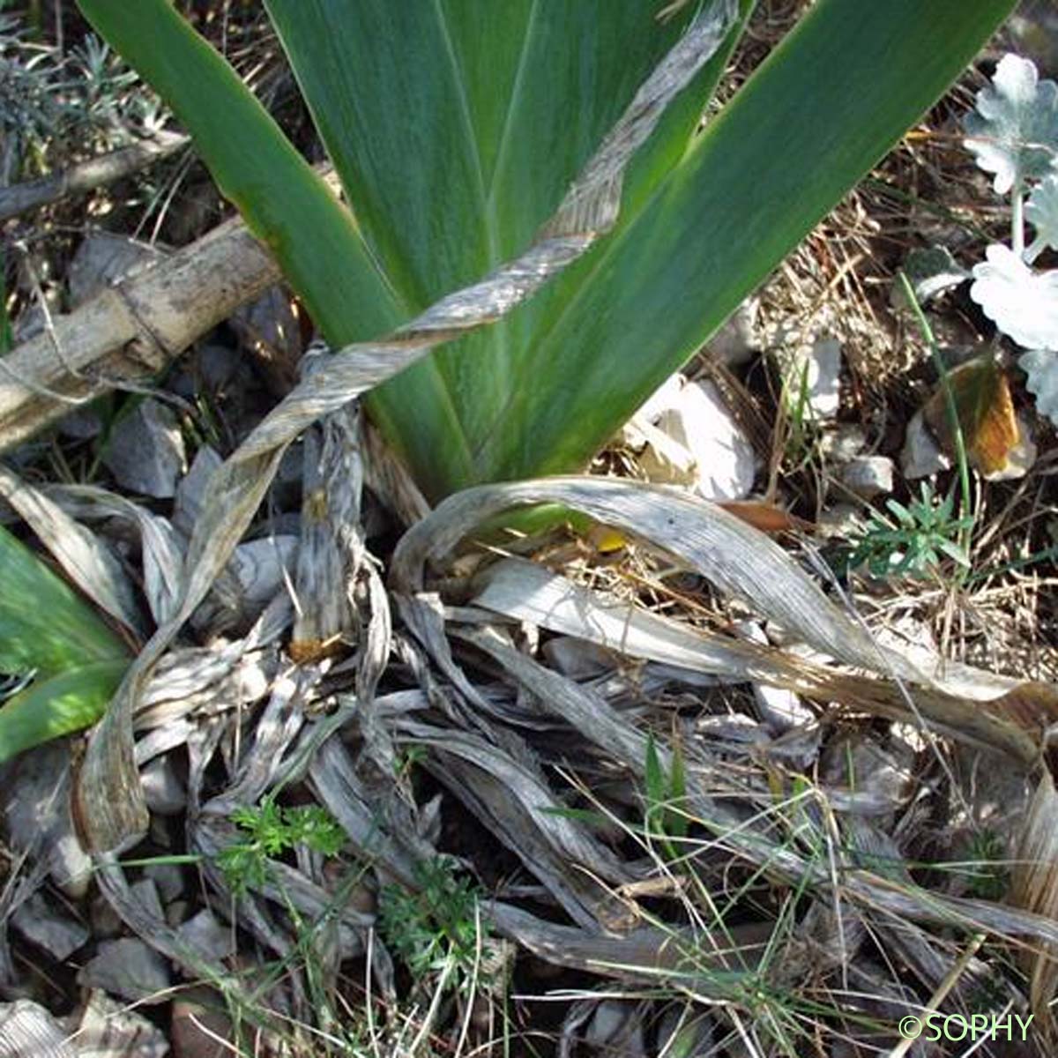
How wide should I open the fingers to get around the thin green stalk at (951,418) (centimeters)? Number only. 0.3
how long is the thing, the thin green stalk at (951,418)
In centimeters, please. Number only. 11.4
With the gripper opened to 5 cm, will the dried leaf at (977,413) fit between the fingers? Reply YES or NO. YES.
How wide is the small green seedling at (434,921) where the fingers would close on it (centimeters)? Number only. 4.4
